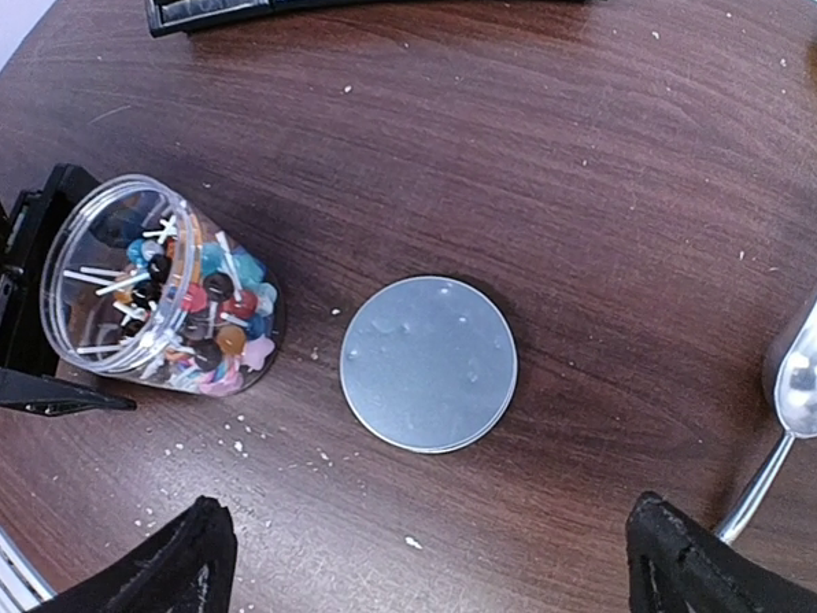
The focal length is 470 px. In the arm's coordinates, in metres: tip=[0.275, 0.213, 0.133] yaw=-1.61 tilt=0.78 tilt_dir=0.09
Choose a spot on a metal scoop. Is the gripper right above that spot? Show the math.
Metal scoop: at (808, 362)
Where the gripper would land: (461, 484)
Offset right in the image ≈ 0.169 m
Offset up in the image ≈ 0.037 m
Image right, in the arm's axes = (cos(yaw), sin(yaw)) = (cos(-1.61), sin(-1.61)) = (-0.039, -0.999)
Image up, in the arm's axes = (-sin(yaw), cos(yaw)) = (0.999, -0.039)
Move = offset right · image right + offset up · image up = 0.169 · (-0.039, -0.999) + 0.037 · (0.999, -0.039) = (0.030, -0.170) m
Goal = tip + move = (0.275, 0.213) + (0.030, -0.170) = (0.305, 0.043) m
Distance to move = √(0.030² + (-0.170)²) = 0.173 m
Lined up (within 0.02 m)? 0.173 ≥ 0.02, so no
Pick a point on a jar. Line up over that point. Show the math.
Jar: at (147, 263)
Where the gripper would land: (461, 484)
Offset right in the image ≈ -0.137 m
Offset up in the image ≈ 0.096 m
Image right, in the arm's axes = (cos(yaw), sin(yaw)) = (cos(-1.61), sin(-1.61)) = (-0.039, -0.999)
Image up, in the arm's axes = (-sin(yaw), cos(yaw)) = (0.999, -0.039)
Move = offset right · image right + offset up · image up = -0.137 · (-0.039, -0.999) + 0.096 · (0.999, -0.039) = (0.101, 0.133) m
Goal = tip + move = (0.275, 0.213) + (0.101, 0.133) = (0.376, 0.346) m
Distance to move = √(0.101² + 0.133²) = 0.167 m
Lined up before the move (within 0.02 m)? 0.167 ≥ 0.02, so no
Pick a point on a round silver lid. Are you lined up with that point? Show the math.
Round silver lid: at (428, 351)
Where the gripper would land: (461, 484)
Offset right in the image ≈ -0.013 m
Offset up in the image ≈ 0.064 m
Image right, in the arm's axes = (cos(yaw), sin(yaw)) = (cos(-1.61), sin(-1.61)) = (-0.039, -0.999)
Image up, in the arm's axes = (-sin(yaw), cos(yaw)) = (0.999, -0.039)
Move = offset right · image right + offset up · image up = -0.013 · (-0.039, -0.999) + 0.064 · (0.999, -0.039) = (0.064, 0.010) m
Goal = tip + move = (0.275, 0.213) + (0.064, 0.010) = (0.339, 0.223) m
Distance to move = √(0.064² + 0.010²) = 0.065 m
Lined up (within 0.02 m)? 0.065 ≥ 0.02, so no
